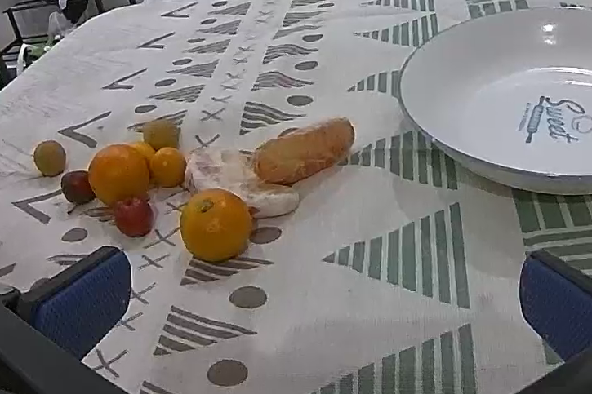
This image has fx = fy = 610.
Placing a thin print of this photo face up on a lightbox and looking down, which side would the small red fruit seen at (134, 215) appear on: right or left?

left

Rejecting the object shown lower in the frame, which of the round orange seen at (215, 223) or the small orange fruit seen at (166, 163) would be chosen?

the small orange fruit

With image rows numbered from the top starting at zero, is the row number of the round orange seen at (215, 223) larger than that of the small orange fruit seen at (166, 163)?

yes

